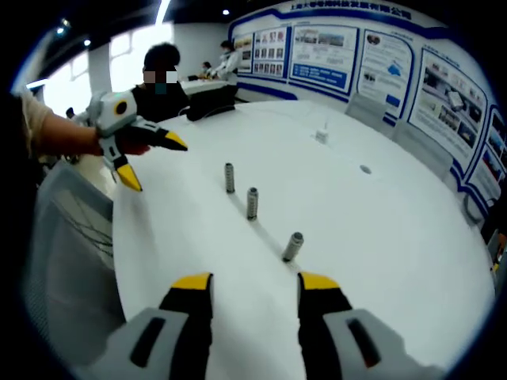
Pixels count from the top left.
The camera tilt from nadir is 48°.
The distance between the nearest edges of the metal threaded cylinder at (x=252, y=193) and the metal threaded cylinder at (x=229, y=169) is 6 cm.
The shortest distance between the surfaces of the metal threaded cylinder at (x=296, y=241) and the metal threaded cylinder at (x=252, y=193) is 7 cm.
